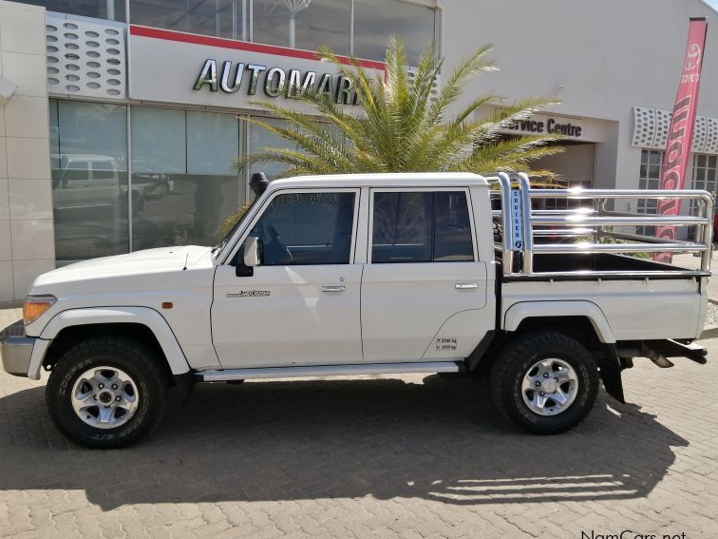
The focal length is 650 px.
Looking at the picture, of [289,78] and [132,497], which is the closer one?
[132,497]

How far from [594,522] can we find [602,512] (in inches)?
5.6

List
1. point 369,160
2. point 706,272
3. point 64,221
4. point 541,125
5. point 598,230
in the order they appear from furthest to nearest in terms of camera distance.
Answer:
point 541,125 → point 64,221 → point 369,160 → point 598,230 → point 706,272

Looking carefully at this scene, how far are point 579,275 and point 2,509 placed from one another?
13.7 feet

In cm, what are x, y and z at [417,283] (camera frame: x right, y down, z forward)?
(43, 11, 486)

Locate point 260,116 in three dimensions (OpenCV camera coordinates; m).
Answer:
(-1.87, -2.92, 12.45)

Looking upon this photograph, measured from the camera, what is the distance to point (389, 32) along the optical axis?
14.2 metres

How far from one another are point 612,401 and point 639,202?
16.7m

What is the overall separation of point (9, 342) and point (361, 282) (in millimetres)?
2539

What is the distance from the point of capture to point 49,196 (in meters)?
10.2

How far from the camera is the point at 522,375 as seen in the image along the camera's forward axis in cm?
498

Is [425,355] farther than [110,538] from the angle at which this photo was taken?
Yes

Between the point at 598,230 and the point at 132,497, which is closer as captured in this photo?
the point at 132,497

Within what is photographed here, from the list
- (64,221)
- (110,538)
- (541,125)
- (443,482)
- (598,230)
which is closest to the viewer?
(110,538)

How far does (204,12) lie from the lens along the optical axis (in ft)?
38.5

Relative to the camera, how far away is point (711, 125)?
73.0ft

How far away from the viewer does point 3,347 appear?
4.63 m

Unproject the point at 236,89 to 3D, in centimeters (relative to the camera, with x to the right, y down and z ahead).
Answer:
(-221, -323, 1175)

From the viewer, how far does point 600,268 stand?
6188 mm

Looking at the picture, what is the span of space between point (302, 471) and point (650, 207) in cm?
2027

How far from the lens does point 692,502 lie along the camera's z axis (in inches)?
160

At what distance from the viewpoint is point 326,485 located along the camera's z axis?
4247mm

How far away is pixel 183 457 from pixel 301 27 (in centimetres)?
1026
